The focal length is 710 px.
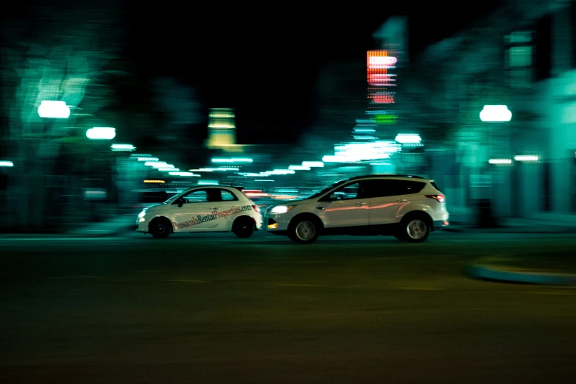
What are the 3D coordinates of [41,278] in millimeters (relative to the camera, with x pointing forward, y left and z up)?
(12234, 4257, -1493)

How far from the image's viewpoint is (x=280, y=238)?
21.6 metres

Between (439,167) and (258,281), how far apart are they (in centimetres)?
3346

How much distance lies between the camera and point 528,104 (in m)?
28.5

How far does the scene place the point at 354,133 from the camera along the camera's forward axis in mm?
43531

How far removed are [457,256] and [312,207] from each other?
446 centimetres

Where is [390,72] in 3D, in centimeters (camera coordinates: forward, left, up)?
(3650, -531, 616)

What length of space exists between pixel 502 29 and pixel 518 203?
11004 millimetres

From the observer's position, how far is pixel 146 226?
21.2 metres

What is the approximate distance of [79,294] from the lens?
1047 cm

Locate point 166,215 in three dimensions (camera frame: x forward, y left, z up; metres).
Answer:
(21.17, 3.63, -0.69)

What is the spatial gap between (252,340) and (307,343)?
23.5 inches

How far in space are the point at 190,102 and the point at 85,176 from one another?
8.90 meters

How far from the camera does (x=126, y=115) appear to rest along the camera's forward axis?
2911 centimetres

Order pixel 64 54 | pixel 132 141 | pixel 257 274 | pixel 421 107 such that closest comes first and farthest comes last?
pixel 257 274
pixel 64 54
pixel 421 107
pixel 132 141

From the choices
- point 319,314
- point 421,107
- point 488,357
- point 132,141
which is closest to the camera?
point 488,357

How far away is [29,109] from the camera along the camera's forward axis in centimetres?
2517

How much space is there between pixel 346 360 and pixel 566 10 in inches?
1109

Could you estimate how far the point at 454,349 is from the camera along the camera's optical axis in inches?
277

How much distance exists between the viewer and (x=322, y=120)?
147 feet

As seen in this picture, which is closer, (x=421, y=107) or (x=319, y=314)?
(x=319, y=314)

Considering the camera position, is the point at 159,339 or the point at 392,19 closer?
the point at 159,339

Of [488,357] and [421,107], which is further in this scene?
[421,107]
